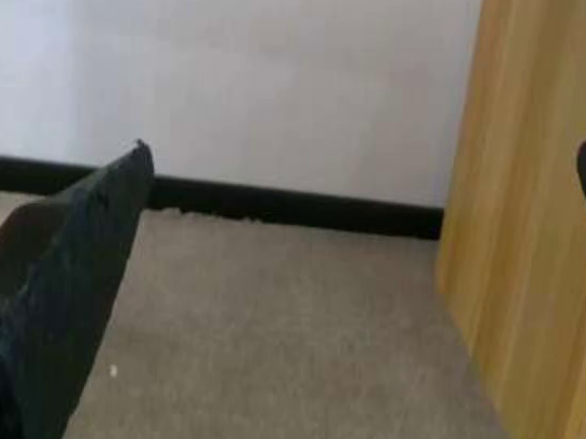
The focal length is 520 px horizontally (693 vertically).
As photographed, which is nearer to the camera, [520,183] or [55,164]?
[520,183]

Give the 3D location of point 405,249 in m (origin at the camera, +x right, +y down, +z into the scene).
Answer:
(0.202, 0.037, 0.914)

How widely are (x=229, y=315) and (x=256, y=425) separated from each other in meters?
0.16

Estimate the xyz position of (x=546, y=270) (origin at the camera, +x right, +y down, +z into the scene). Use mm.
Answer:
(266, 39, 530)

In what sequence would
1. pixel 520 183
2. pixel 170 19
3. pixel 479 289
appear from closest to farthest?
pixel 520 183 → pixel 479 289 → pixel 170 19

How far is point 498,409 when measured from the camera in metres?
0.62

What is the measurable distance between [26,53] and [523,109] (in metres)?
0.73

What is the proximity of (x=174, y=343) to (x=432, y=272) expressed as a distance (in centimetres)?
42.9

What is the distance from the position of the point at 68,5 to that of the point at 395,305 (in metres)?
0.61

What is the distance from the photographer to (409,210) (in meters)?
0.94

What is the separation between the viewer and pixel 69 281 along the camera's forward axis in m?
0.09

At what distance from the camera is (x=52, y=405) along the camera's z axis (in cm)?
8.6

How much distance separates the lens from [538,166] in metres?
0.55

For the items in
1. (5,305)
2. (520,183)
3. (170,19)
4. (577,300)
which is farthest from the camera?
(170,19)

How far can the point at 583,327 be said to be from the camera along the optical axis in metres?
0.47

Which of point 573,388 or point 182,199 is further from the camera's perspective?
point 182,199

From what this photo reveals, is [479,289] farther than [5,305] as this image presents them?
Yes

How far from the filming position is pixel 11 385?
75 millimetres

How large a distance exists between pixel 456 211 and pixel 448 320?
0.12 metres

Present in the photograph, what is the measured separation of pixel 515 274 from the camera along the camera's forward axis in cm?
59.1

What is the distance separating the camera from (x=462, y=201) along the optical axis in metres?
0.75

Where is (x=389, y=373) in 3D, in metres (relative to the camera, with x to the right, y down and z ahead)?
(0.124, 0.143, 0.660)

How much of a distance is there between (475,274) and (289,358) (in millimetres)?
264
